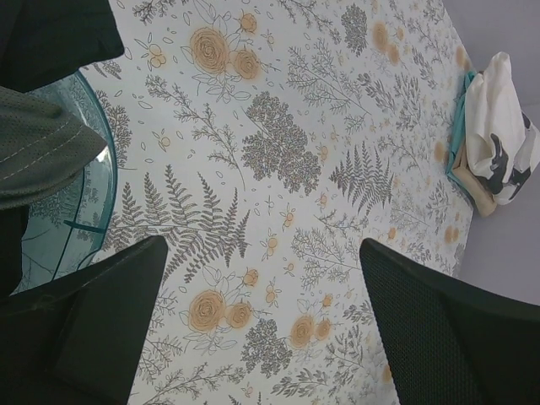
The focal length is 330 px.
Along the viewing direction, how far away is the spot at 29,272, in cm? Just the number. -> 21.8
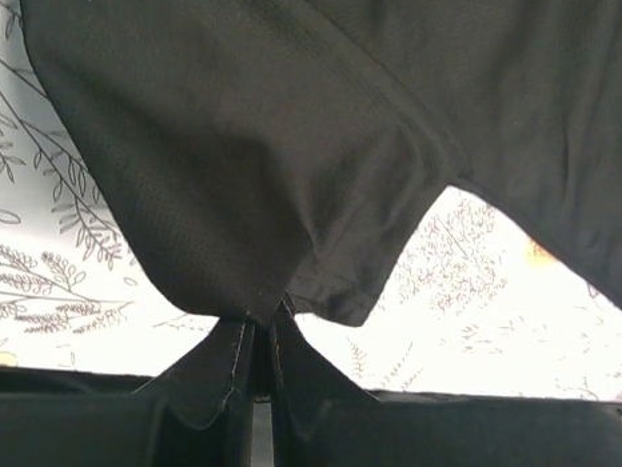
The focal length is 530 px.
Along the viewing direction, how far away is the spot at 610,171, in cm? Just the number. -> 24.5
